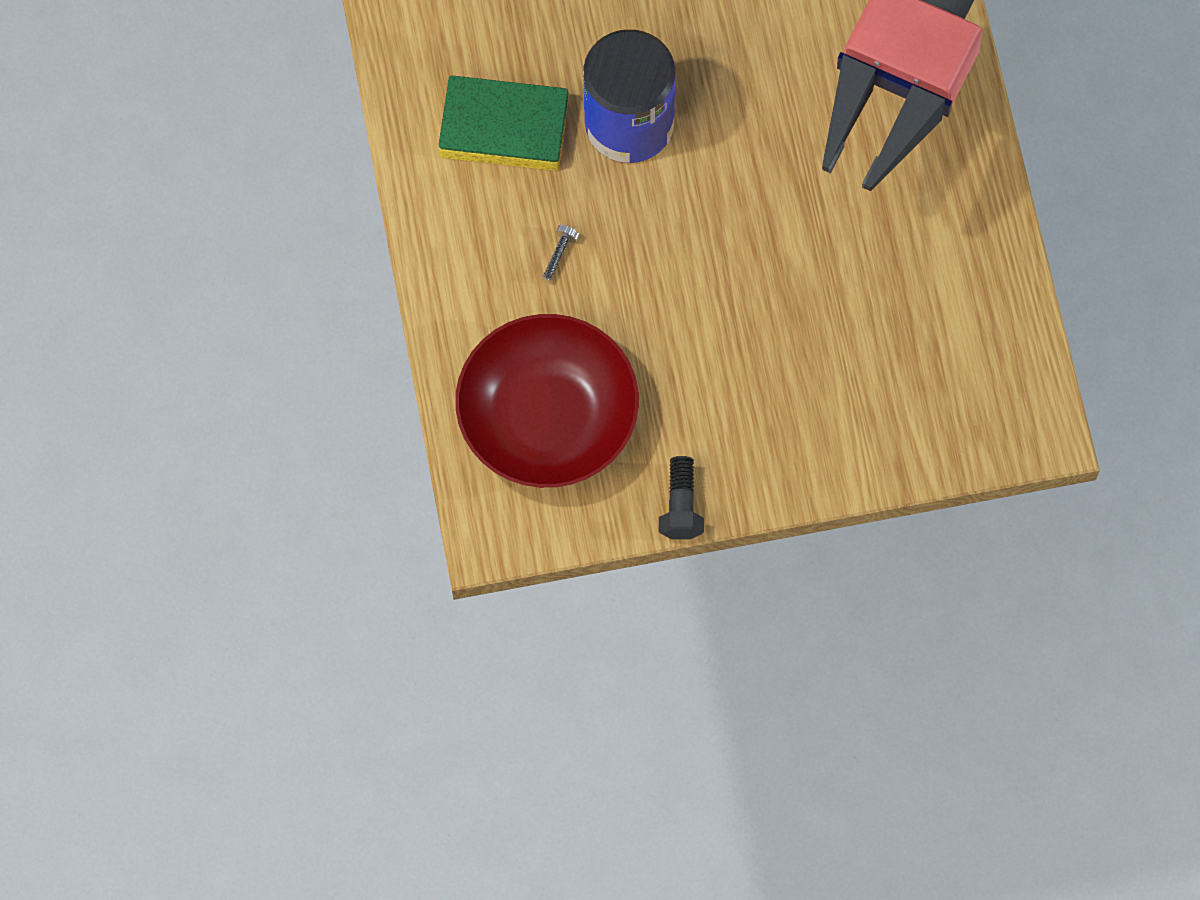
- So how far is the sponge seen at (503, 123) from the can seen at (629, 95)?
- Roughly 0.4 feet
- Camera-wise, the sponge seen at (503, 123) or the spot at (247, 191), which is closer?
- The sponge seen at (503, 123)
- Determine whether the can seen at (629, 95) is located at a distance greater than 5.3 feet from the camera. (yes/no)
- Yes
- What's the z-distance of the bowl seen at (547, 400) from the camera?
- Roughly 9.5 feet
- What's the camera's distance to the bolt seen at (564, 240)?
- Roughly 9.6 feet
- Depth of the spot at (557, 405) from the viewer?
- Roughly 9.5 feet
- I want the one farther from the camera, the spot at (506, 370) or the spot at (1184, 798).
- The spot at (1184, 798)
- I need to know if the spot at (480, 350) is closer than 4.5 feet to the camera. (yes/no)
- No
